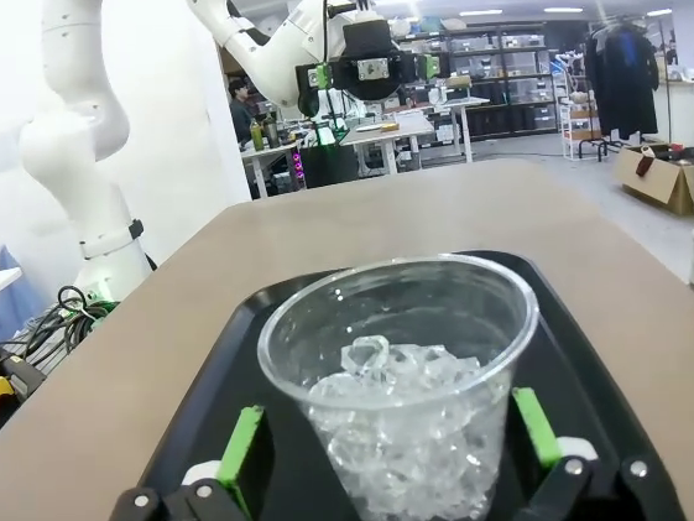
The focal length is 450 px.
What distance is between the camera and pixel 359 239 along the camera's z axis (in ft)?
1.740

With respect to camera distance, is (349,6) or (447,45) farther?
(447,45)

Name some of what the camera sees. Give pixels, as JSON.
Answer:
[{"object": "clear cup", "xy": [297, 370]}]

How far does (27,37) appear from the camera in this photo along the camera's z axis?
148.7cm

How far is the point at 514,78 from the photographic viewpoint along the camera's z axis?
518.0 centimetres

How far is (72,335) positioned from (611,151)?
4814 millimetres

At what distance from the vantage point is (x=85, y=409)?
12.06 inches

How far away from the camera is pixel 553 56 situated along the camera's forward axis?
504.8 cm

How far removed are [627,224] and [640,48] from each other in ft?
6.289

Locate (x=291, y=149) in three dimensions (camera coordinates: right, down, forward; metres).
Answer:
(-0.349, -0.697, 2.701)

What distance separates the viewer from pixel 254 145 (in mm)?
2819

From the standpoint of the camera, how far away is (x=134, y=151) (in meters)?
1.661

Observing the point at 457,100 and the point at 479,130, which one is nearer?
the point at 457,100

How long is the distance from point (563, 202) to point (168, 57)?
5.096ft

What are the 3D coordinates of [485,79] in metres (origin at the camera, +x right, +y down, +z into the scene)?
(1.778, -2.333, 5.204)

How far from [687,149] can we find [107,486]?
13.610 ft

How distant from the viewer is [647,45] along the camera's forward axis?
9.756ft
